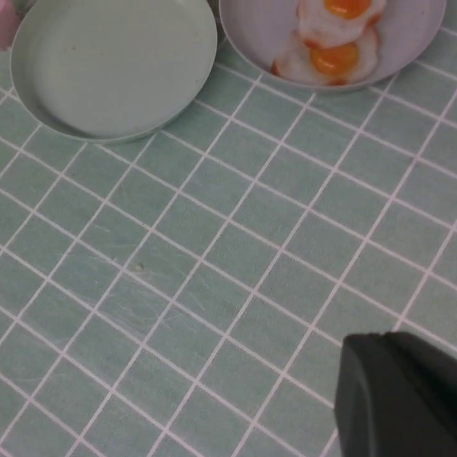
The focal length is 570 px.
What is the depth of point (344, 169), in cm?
46.2
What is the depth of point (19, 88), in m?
0.519
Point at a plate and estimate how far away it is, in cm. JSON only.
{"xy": [114, 56], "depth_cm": 53.3}
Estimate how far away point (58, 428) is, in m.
0.423
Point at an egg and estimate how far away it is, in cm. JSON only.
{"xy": [334, 19], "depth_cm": 49.2}
